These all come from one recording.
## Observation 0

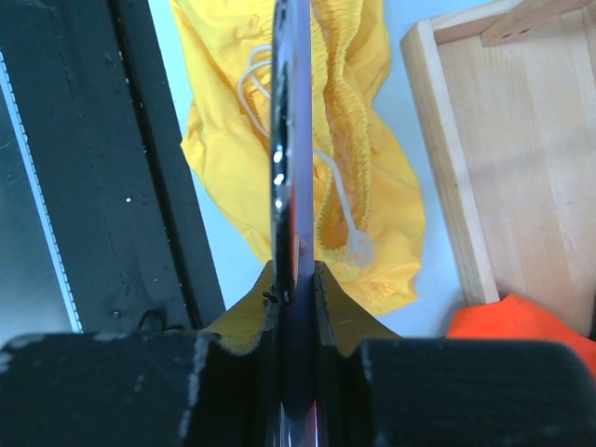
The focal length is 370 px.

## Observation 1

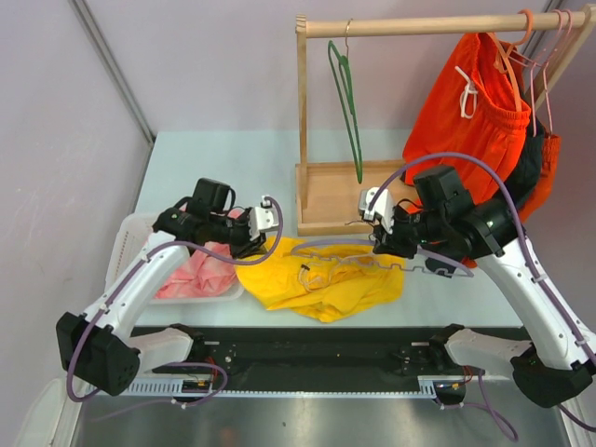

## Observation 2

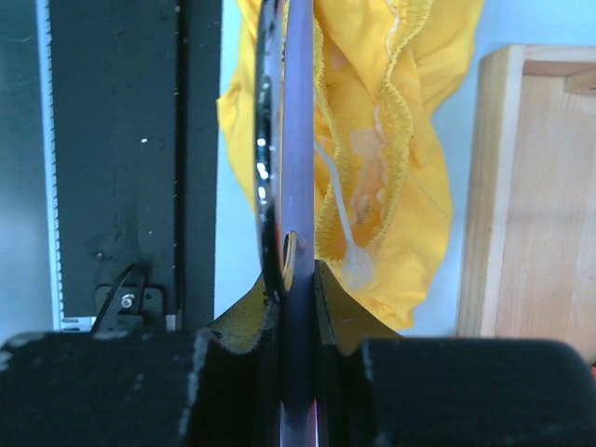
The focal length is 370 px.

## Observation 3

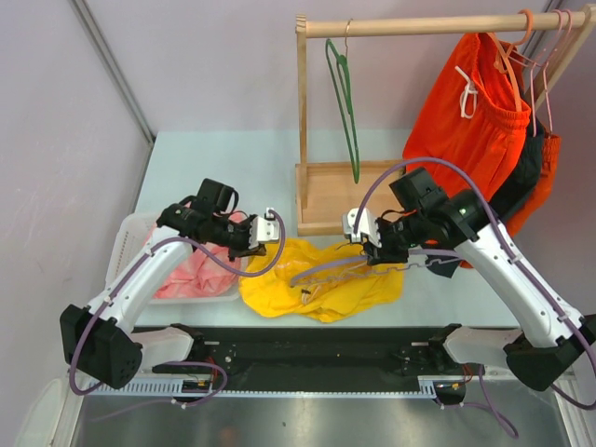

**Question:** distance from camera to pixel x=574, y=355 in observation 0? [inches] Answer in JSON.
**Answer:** {"result_in": 1.3}

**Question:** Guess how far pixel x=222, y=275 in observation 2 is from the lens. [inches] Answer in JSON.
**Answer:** {"result_in": 15.7}

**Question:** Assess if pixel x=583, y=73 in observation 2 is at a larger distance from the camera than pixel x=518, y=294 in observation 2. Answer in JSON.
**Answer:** {"result": false}

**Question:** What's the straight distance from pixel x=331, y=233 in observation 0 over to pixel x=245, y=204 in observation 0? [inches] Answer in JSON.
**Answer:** {"result_in": 3.7}

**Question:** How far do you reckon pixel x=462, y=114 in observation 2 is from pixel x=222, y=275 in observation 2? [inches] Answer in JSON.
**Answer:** {"result_in": 12.2}

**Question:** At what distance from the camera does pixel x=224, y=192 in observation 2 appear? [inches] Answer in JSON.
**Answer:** {"result_in": 15.1}

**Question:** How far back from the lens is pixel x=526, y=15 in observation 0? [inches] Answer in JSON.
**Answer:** {"result_in": 13.7}

